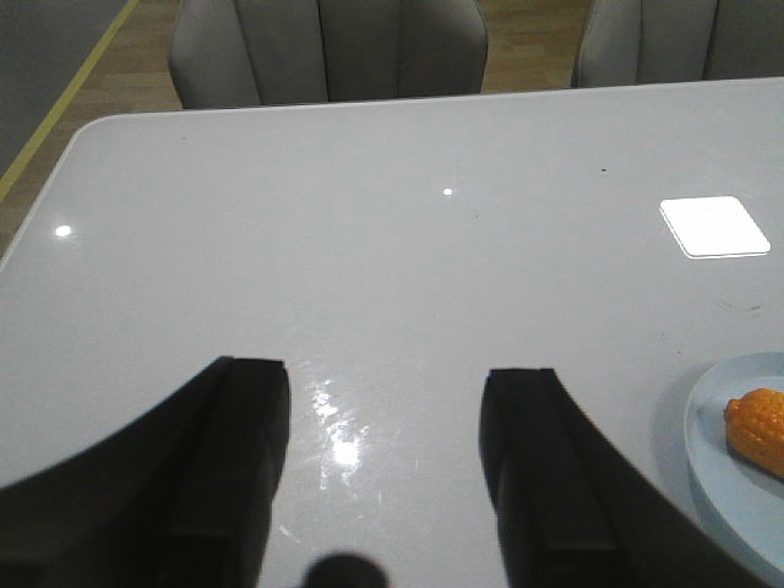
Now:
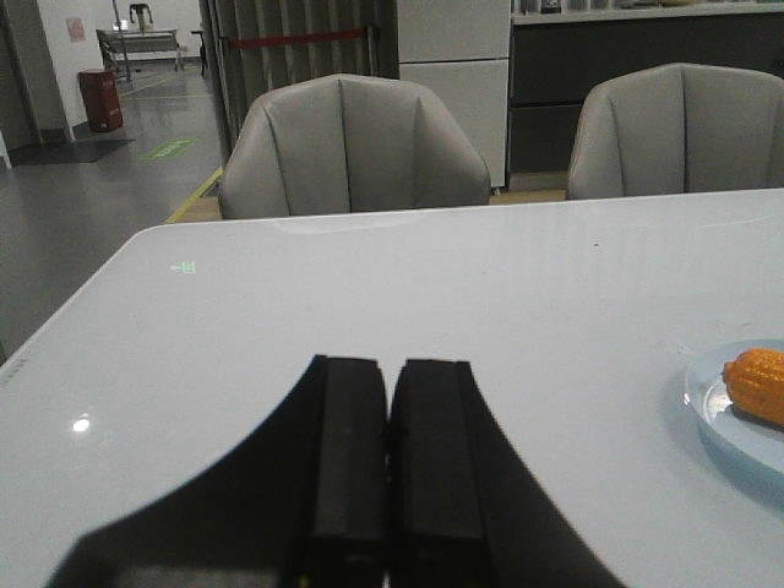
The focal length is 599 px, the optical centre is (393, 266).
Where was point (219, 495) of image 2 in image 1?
on the gripper
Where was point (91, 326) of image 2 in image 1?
[40, 287]
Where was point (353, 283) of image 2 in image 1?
[330, 226]
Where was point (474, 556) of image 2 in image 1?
on the gripper
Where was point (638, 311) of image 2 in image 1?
[642, 284]
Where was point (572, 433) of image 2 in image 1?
hidden
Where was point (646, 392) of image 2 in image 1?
[640, 412]
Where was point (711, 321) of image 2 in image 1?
[718, 303]
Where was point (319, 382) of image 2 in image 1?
on the gripper
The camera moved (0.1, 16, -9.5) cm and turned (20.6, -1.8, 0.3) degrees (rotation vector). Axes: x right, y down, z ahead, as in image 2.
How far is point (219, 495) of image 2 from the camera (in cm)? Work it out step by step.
Match in image 1: it moves with the camera, so can't triangulate
Estimated depth: about 7.3 cm
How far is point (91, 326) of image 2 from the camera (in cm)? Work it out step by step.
Match in image 1: (40, 287)
Lens distortion: small
Corrected for the turn = (40, 287) rotated by (-20.6, 1.8, -0.3) degrees = (38, 515)
Parallax in y = 515 - 326 = 189 px
Pixels from centre = 515 - 266 = 249 px
Depth = (focal length * move down - pixels from centre * move ahead) / parallax = (599 * 16 - 249 * (-9.5)) / 189 = (9584 - (-2365.5)) / 189 = 11949.5 / 189 = 63.2 cm
